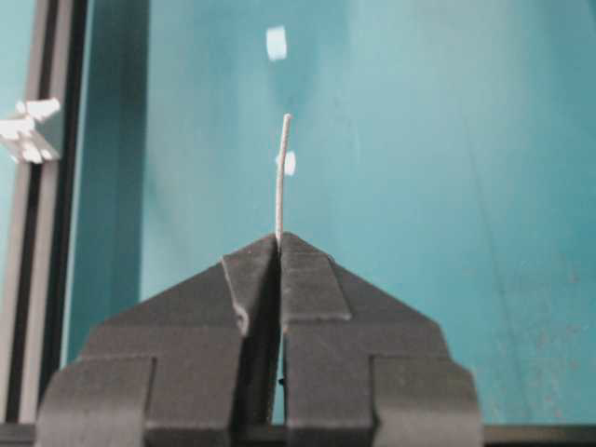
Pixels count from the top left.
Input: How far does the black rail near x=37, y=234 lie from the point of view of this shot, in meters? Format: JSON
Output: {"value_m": 0.263}
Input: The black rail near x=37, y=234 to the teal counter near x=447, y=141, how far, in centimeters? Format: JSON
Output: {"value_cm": 19.9}
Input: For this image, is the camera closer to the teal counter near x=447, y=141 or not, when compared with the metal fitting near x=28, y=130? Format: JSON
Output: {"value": false}
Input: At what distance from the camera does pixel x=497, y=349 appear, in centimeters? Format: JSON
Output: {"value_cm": 27.0}
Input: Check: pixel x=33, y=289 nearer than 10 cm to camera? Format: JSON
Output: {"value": false}
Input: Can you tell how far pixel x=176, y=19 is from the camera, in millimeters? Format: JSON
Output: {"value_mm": 341}
